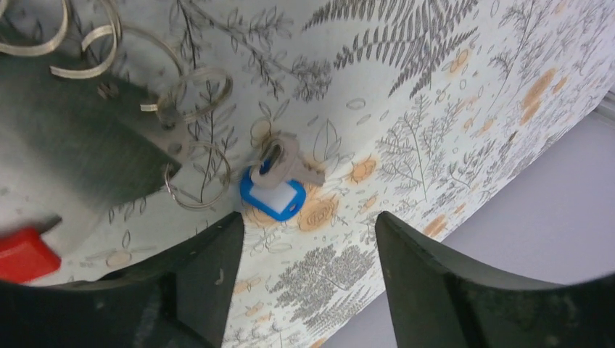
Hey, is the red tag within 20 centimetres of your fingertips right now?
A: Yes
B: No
A
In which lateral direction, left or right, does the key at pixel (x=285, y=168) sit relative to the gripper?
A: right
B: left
B
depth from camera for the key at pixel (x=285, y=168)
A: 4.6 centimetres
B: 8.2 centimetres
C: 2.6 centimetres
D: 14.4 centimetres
D
